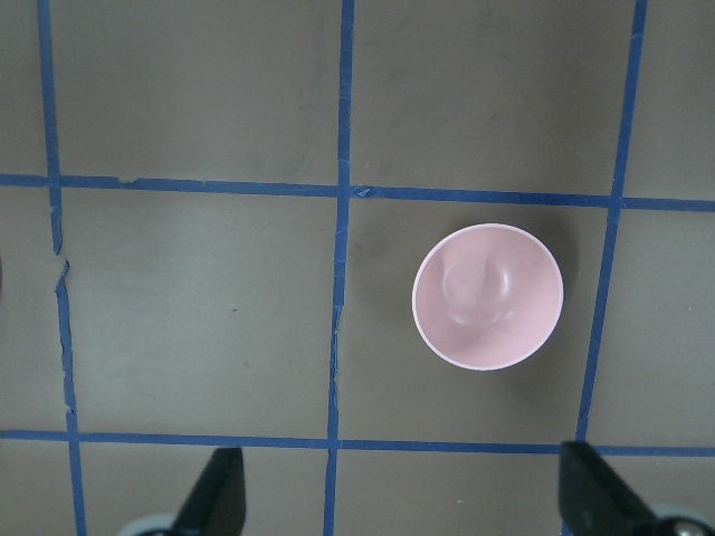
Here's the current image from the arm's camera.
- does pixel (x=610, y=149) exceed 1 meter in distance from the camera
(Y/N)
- N
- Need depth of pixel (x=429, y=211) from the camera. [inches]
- That's 17.5 inches.
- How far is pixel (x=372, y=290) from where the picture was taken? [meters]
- Maybe 0.458 meters.
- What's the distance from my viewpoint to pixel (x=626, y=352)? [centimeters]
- About 47.4 centimeters.
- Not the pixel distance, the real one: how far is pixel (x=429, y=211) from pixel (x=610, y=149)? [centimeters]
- Roughly 15.9 centimeters.
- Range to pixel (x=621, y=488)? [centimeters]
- Maybe 11.8 centimeters.
